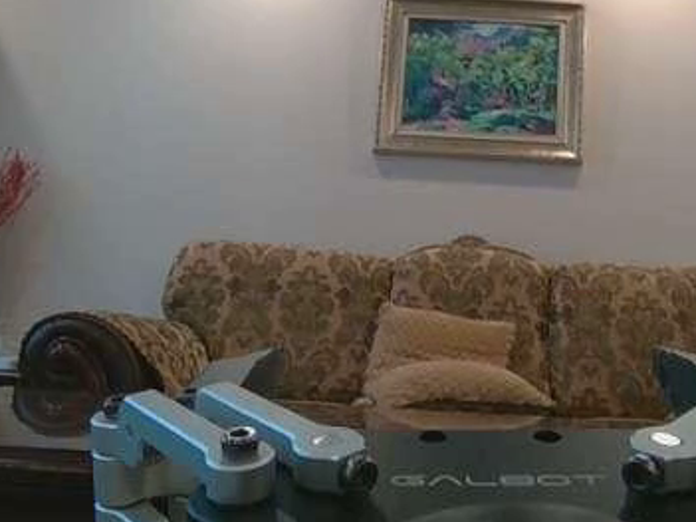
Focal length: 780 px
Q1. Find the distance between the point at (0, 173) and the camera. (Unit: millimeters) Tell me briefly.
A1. The point at (0, 173) lies at roughly 3026 millimeters from the camera.

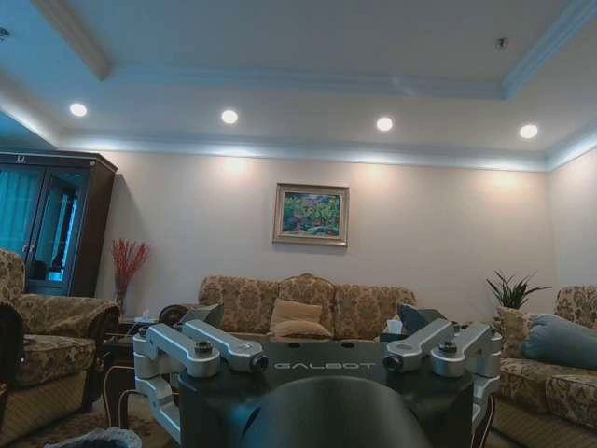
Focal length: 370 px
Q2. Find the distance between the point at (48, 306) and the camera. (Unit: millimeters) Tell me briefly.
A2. The point at (48, 306) lies at roughly 2268 millimeters from the camera.

